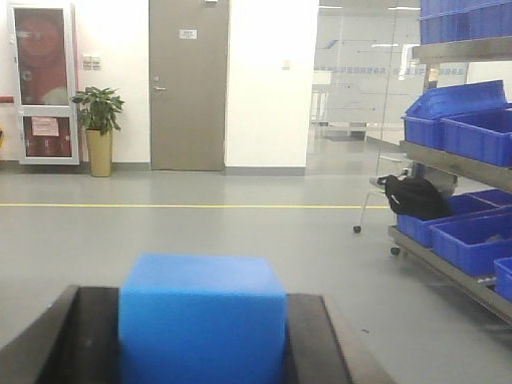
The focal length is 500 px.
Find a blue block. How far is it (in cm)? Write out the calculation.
Position in the image: (203, 316)
Edges: (121, 349), (282, 354)
Apparent span = sqrt((282 - 121)^2 + (354 - 349)^2) = 161 px
Physical span ≈ 3.0 cm
Depth = focal length * physical span / apparent span = 500 * 3.0 / 161 = 9.3 cm
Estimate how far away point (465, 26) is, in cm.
236.9
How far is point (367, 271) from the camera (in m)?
2.82
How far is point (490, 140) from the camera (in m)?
2.19
